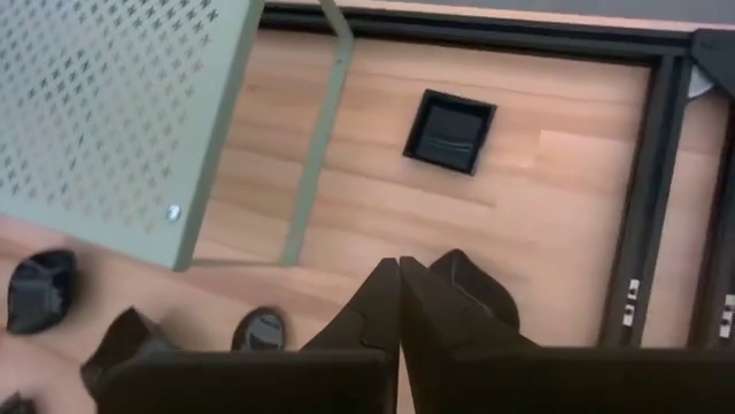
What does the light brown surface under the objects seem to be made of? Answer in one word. Wood
How far away from the viewer does the small square plate seen at (x=449, y=131) sit? Use a full sentence. The camera depth at the small square plate seen at (x=449, y=131) is 31.9 cm.
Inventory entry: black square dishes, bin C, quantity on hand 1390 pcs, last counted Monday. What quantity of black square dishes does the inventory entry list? 1390 pcs
Which of the spot at pixel (x=242, y=324) and the spot at pixel (x=86, y=20) is the camera farther from? Use a full sentence. Between the spot at pixel (x=242, y=324) and the spot at pixel (x=86, y=20), the one lying at greater depth is the spot at pixel (x=242, y=324).
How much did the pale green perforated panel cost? I can't tell its price from the photo.
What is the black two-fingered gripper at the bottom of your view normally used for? Grasping and moving objects
